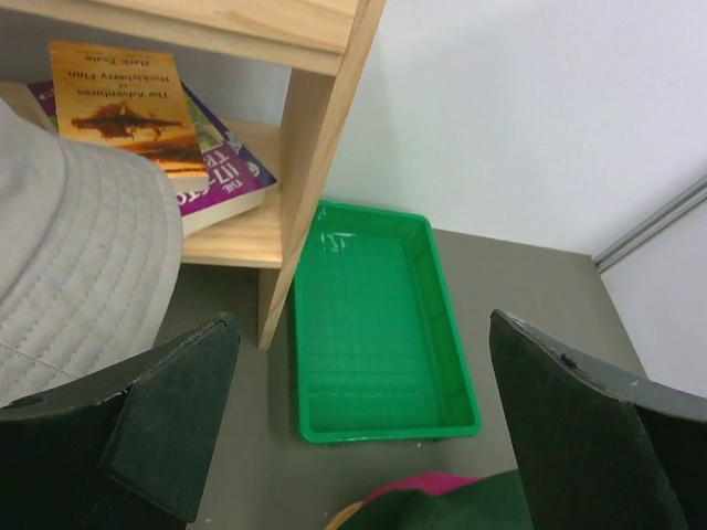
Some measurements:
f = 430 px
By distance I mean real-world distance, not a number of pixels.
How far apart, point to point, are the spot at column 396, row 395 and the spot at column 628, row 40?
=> 57.2 cm
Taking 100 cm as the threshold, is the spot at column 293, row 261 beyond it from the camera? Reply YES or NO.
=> NO
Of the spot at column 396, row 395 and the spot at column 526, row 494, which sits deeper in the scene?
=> the spot at column 396, row 395
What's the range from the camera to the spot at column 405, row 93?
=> 59.7 cm
